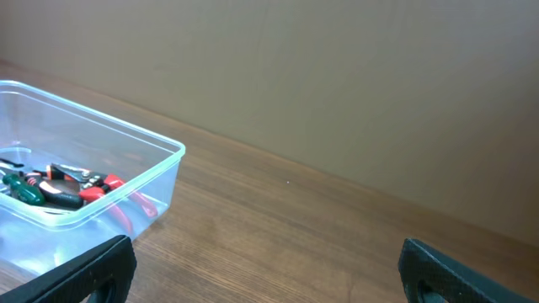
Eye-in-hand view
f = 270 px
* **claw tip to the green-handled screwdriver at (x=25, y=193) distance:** 365 mm
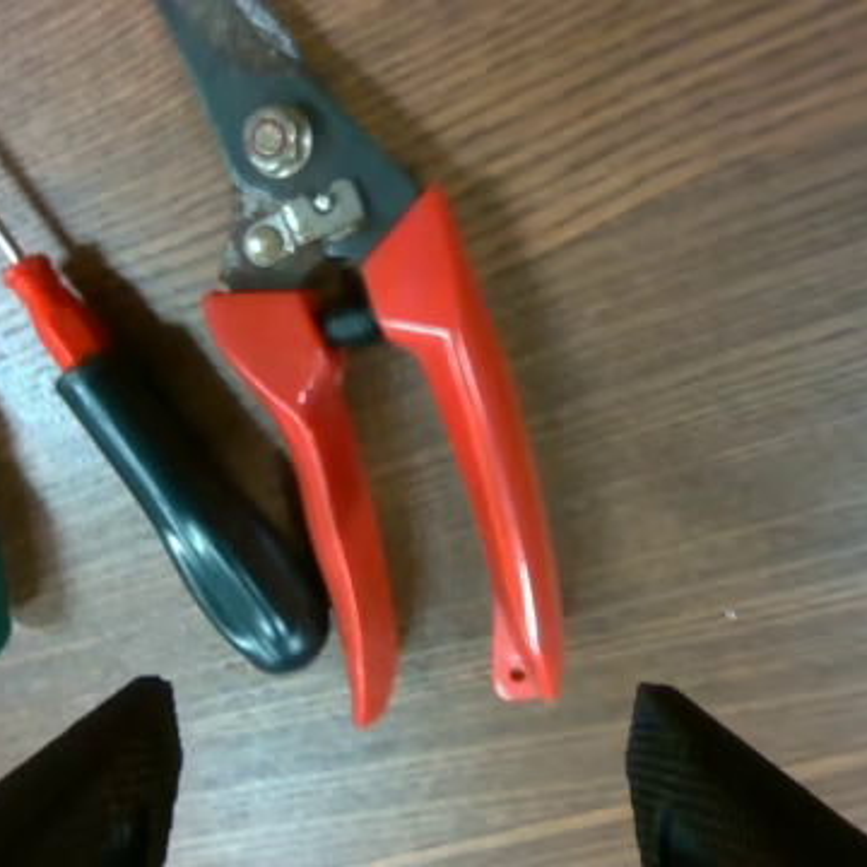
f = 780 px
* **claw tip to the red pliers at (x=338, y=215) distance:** 86 mm
